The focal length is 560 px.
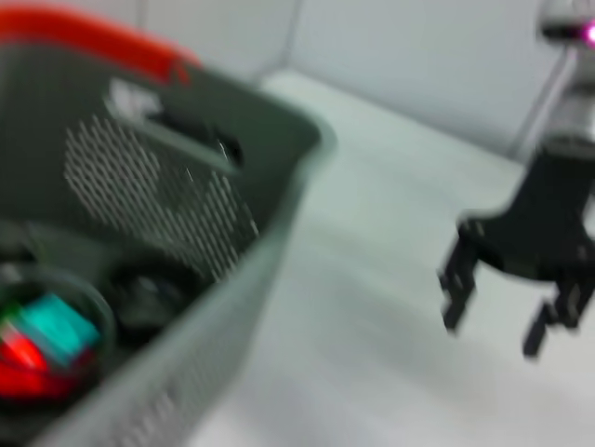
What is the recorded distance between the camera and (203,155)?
0.395 meters

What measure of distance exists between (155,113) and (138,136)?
0.119ft

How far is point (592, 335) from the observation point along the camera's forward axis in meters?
0.538

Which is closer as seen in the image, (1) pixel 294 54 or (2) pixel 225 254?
(2) pixel 225 254

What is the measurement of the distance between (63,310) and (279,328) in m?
0.178

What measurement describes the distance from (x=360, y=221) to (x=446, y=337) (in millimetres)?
162

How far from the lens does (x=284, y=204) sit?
0.284 metres

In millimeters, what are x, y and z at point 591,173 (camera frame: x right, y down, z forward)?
(181, -32, 346)

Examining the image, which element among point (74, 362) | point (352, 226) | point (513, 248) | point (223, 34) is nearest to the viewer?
point (74, 362)

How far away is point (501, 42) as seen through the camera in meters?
0.804

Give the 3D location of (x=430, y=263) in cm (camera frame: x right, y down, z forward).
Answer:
(14.0, 3.6, 56.9)

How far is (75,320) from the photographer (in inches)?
12.69

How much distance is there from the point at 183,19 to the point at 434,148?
377mm

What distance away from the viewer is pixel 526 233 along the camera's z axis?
345 mm

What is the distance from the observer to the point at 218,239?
41.7 centimetres

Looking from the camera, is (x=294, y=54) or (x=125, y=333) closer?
(x=125, y=333)

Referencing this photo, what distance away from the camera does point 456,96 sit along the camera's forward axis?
86.6 cm

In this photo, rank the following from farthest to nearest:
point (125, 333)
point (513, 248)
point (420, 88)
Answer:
point (420, 88) → point (125, 333) → point (513, 248)

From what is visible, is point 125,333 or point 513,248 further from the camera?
point 125,333

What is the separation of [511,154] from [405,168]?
9.83 inches

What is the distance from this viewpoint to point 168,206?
0.426 metres

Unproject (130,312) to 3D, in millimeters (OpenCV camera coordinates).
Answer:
(-107, 57, 379)

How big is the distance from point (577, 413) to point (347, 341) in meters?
0.192
